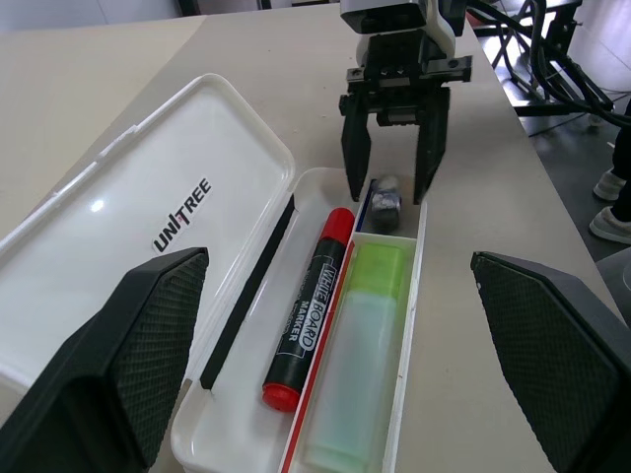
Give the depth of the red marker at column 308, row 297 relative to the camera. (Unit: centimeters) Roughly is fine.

20

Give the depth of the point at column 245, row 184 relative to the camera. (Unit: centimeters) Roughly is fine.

22

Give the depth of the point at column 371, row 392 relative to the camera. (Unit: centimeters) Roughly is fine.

16

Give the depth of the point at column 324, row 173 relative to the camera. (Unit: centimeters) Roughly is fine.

28

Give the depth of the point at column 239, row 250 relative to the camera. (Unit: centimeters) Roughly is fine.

21

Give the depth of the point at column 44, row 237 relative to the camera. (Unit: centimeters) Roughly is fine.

14

